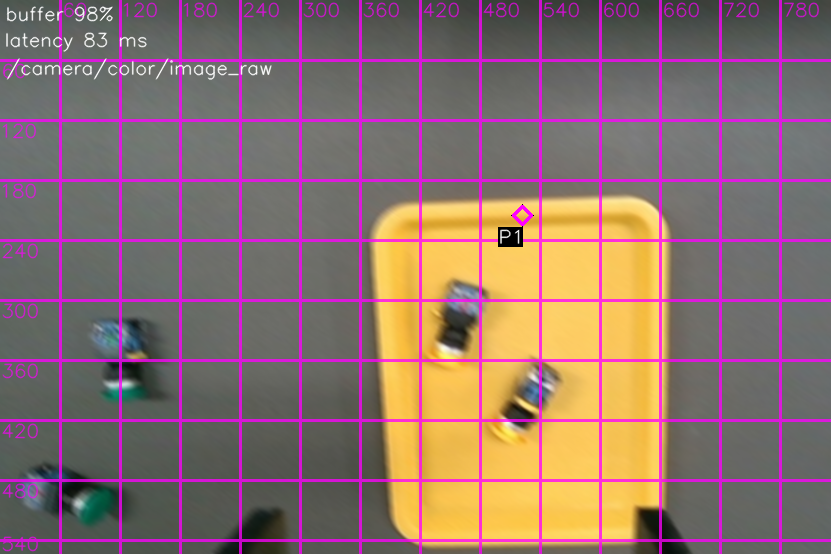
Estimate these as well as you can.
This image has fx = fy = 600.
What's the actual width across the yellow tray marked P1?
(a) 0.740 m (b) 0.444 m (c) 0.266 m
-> c
